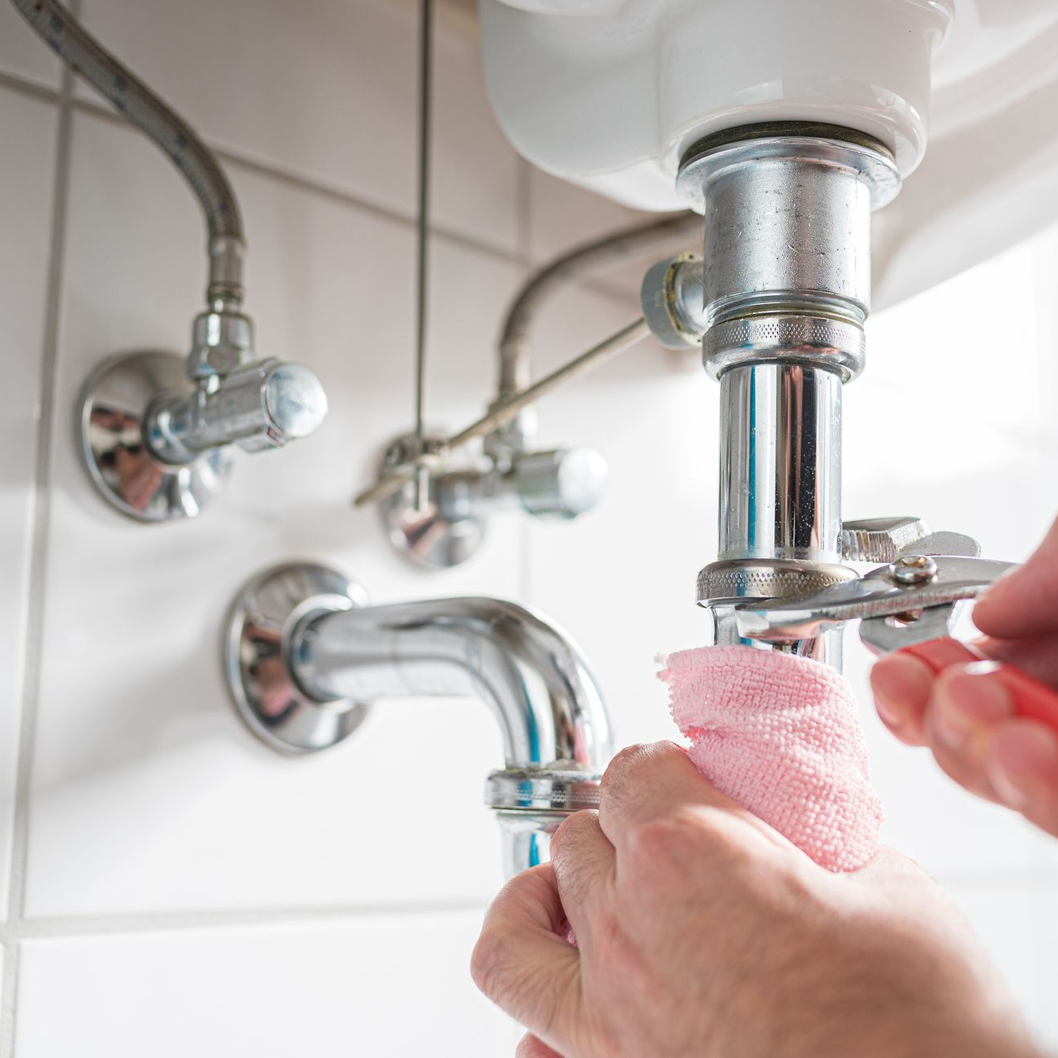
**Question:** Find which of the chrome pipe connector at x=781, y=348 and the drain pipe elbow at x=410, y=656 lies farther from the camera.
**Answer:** The drain pipe elbow is deeper.

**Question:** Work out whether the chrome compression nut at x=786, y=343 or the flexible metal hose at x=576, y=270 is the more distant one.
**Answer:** That would be the flexible metal hose.

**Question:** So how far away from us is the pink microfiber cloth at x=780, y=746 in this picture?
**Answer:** Estimated at 48.7 cm.

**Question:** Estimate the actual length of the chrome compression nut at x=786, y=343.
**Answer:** 4.5 cm, roughly.

